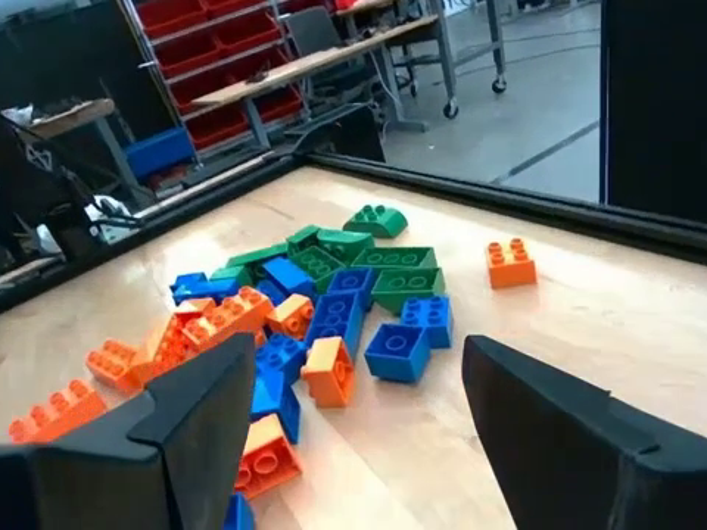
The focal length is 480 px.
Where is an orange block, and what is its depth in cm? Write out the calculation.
Pixel: (329, 368)
Endpoints: (327, 337), (327, 407)
Apparent span = 407 - 337 = 70 px
Real span ≈ 4.3 cm
Depth = focal length × real span / apparent span = 480 × 4.3 / 70 = 29.5 cm
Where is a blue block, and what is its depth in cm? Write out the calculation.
Pixel: (398, 348)
Endpoints: (367, 348), (429, 357)
Apparent span = √((429 - 367)² + (357 - 348)²) = 63 px
Real span ≈ 4.0 cm
Depth = focal length × real span / apparent span = 480 × 4.0 / 63 = 30.5 cm
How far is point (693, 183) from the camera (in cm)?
127.6
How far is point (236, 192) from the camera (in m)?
0.759
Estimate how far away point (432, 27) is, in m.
3.571
